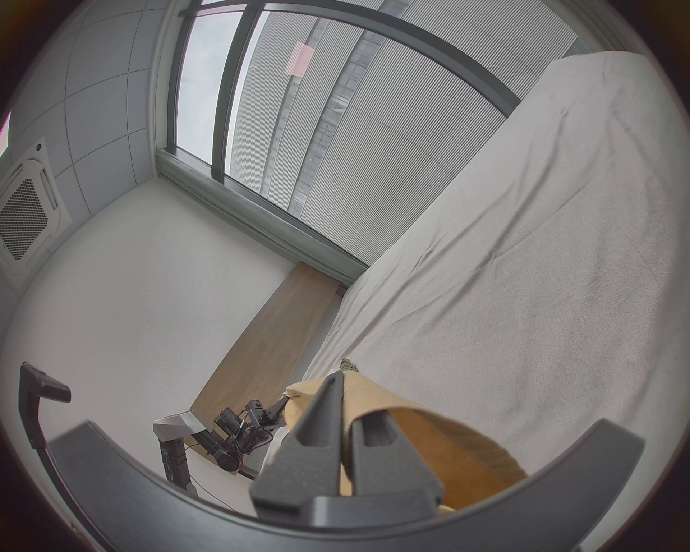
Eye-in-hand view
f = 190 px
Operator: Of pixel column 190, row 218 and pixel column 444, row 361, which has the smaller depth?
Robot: That's pixel column 444, row 361.
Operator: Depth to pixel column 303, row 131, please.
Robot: 1.00 meters or so.
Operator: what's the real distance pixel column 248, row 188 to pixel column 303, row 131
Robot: 0.76 meters
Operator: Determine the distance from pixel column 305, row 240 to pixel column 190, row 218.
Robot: About 1.16 meters, straight-line.
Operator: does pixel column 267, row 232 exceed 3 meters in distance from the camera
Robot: no
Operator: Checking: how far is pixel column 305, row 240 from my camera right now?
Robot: Approximately 1.37 meters.
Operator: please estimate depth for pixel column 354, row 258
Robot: Somewhere near 1.52 meters.
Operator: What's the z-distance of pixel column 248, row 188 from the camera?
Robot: The camera is 1.45 meters from pixel column 248, row 188.
